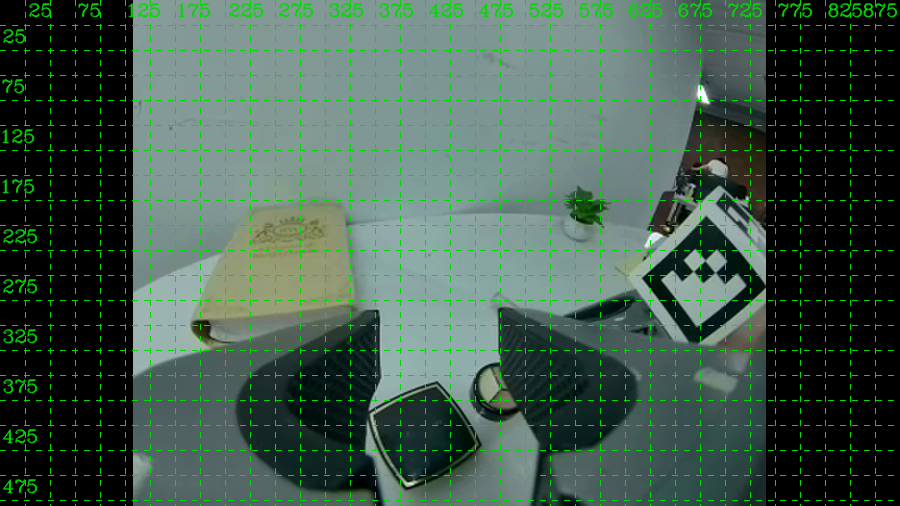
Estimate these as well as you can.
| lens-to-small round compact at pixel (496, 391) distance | 202 mm |
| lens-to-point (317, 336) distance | 71 mm |
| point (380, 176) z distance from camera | 383 mm |
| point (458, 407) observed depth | 186 mm |
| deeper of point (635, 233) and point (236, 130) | Point (635, 233) |
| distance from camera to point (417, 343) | 251 mm |
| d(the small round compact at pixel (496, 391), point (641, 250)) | 486 mm |
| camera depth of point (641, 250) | 466 mm |
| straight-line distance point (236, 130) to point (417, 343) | 373 mm |
